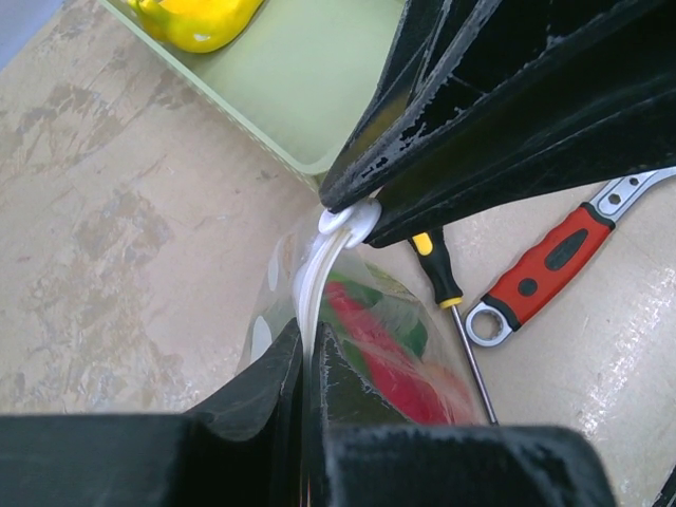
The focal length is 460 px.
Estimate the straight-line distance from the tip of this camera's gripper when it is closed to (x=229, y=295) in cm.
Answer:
24.3

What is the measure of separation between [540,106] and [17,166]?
0.51 m

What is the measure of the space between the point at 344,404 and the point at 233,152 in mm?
365

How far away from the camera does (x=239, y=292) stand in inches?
14.83

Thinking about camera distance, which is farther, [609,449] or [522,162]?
[609,449]

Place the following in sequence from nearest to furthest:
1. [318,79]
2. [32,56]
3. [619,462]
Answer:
[619,462] < [318,79] < [32,56]

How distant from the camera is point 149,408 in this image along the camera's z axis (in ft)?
1.19

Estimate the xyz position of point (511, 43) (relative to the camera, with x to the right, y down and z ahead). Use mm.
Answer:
(26, -32, 69)

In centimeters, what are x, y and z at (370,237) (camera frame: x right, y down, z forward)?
(0.8, -0.4, 11.7)

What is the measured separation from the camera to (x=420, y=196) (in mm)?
103

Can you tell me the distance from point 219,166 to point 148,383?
0.642 feet

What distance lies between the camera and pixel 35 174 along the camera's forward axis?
0.44 metres

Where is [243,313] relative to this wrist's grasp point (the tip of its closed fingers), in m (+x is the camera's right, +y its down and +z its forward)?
(-0.069, 0.024, 0.223)

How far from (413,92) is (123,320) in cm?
36.6

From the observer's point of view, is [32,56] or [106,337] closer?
[106,337]

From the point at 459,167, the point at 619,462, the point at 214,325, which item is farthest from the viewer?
the point at 214,325

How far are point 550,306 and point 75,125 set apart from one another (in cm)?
46.6

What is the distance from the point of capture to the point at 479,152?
9.2 centimetres

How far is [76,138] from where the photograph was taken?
0.45 metres

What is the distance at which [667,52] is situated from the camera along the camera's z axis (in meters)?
0.07

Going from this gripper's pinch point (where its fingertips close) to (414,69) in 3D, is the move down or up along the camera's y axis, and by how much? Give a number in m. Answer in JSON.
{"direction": "up", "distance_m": 0.066}

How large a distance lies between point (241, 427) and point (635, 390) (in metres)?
0.34

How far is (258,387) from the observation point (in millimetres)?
90

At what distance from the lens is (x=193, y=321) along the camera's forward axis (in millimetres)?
376

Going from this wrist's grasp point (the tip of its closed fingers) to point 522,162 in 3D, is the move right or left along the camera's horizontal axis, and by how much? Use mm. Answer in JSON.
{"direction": "right", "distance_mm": 42}

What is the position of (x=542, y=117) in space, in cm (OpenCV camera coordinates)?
(3.7, -2.4, 8.2)

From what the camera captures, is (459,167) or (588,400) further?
(588,400)
